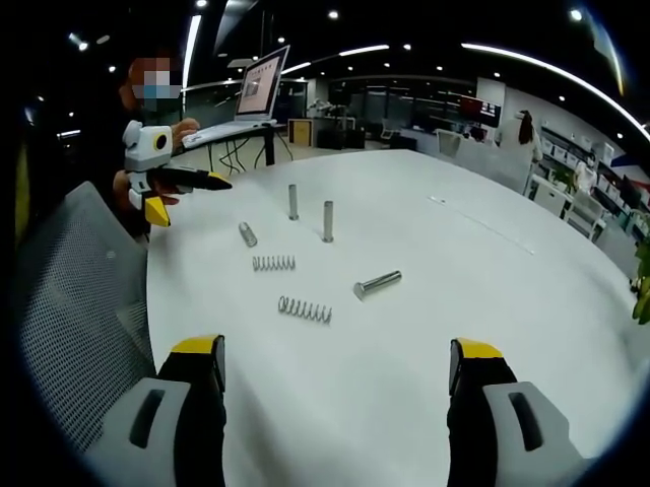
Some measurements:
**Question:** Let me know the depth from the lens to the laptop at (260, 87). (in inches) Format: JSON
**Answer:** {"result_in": 20.0}

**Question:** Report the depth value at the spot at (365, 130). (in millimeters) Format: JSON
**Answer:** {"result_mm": 4609}

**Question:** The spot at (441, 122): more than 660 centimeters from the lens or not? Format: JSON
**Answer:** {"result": false}

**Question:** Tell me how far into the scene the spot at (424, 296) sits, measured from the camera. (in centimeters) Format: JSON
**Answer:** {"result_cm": 22.4}

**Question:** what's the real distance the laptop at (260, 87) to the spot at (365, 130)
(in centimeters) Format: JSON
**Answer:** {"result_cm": 483.2}

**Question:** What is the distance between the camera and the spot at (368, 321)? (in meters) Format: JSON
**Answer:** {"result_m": 0.199}

